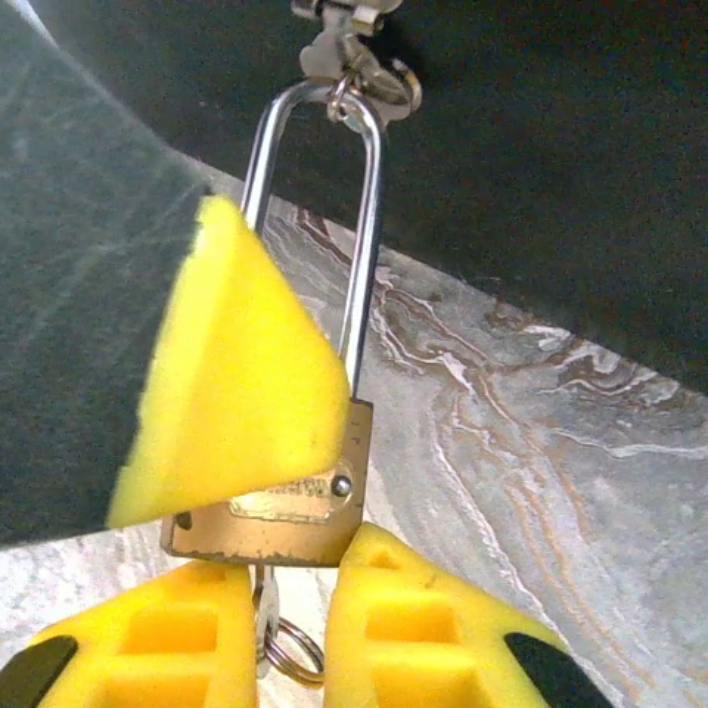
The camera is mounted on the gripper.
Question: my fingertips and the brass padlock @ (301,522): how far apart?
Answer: 1.4 centimetres

